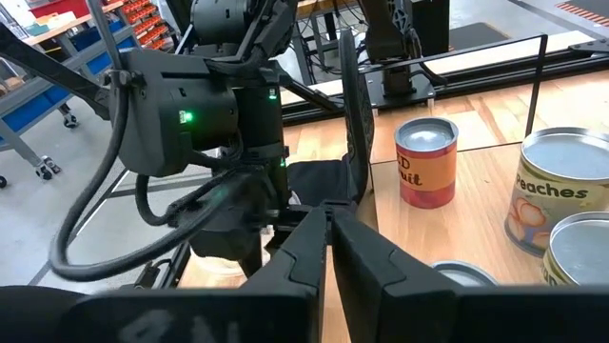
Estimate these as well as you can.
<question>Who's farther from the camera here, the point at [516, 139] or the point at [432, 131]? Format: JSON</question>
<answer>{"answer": "point at [516, 139]"}</answer>
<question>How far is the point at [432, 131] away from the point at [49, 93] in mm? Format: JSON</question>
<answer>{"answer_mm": 4008}</answer>
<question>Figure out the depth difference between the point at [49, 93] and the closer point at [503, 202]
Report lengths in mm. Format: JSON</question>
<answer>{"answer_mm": 2804}</answer>
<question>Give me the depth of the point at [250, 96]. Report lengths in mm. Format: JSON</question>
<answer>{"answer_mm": 246}</answer>
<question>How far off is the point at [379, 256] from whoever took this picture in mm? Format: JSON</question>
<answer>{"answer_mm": 69}</answer>
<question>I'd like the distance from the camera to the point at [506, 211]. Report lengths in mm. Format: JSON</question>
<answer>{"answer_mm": 329}</answer>
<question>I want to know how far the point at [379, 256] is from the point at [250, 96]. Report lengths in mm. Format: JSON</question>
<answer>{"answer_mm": 203}</answer>
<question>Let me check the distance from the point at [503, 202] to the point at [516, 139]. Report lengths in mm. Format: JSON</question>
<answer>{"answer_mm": 188}</answer>
